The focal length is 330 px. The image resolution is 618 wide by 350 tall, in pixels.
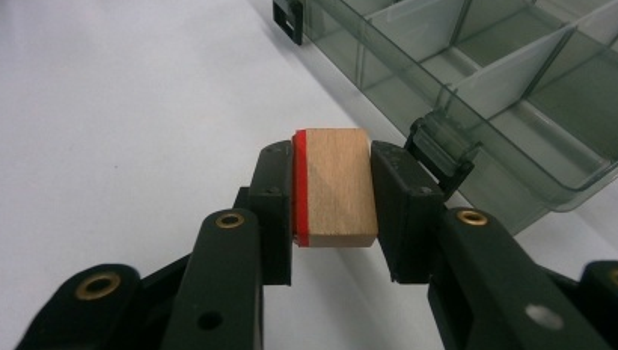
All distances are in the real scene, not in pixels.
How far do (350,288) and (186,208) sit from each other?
7.6 centimetres

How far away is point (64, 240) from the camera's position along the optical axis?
0.445 ft

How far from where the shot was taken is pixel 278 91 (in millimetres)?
173

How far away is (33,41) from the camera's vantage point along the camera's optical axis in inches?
8.12

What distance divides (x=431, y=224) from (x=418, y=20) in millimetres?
115

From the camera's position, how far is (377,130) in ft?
0.512

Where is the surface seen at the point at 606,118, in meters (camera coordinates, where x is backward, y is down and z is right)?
(-0.130, -0.023, 0.119)

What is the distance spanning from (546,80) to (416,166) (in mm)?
104

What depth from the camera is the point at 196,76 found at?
0.598 ft

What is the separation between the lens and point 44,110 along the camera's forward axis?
17.5cm

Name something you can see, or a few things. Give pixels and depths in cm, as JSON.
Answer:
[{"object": "wooden block", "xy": [336, 189], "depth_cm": 9.6}, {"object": "organizer box", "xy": [510, 92], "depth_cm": 14.2}]

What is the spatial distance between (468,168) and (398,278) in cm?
5.2

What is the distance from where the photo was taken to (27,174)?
154 millimetres

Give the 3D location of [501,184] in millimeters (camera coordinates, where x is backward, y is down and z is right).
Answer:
(-107, 3, 63)

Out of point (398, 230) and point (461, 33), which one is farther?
point (461, 33)

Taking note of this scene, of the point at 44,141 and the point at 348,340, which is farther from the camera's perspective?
the point at 44,141

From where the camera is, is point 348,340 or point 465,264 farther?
point 348,340

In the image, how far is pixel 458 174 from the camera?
0.375 feet
